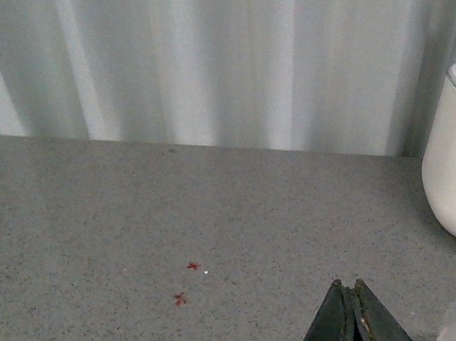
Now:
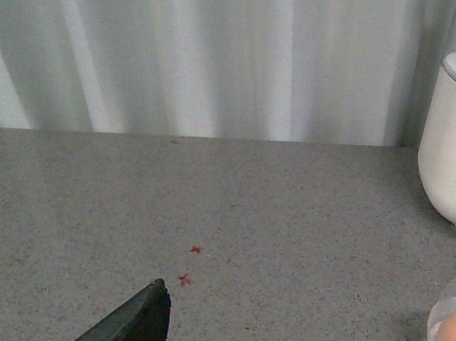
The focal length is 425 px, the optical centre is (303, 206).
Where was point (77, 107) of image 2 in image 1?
[73, 114]
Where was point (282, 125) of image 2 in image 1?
[282, 134]
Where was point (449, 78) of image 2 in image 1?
[455, 90]
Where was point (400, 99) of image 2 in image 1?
[403, 107]
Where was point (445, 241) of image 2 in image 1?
[450, 258]
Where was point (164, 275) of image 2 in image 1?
[160, 294]
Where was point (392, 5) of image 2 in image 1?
[396, 12]
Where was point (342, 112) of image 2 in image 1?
[343, 121]
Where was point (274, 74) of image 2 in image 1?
[274, 82]
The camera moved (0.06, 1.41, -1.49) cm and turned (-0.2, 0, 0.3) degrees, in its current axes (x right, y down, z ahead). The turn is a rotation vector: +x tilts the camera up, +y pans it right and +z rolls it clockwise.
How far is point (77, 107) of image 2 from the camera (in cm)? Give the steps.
In image 1: (73, 114)
Lens distortion: small
Without the rotation = (73, 114) rotated by (0.2, 0, -0.3) degrees = (72, 114)
Disparity in y = 114 - 107 = 7 px, too small to triangulate
Estimated depth ≈ 65.9 cm
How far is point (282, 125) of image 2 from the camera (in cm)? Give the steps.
In image 1: (282, 134)
Lens distortion: small
Without the rotation = (282, 134) rotated by (0.2, 0, -0.3) degrees = (282, 133)
Disparity in y = 133 - 125 = 8 px, too small to triangulate
Estimated depth ≈ 66.0 cm
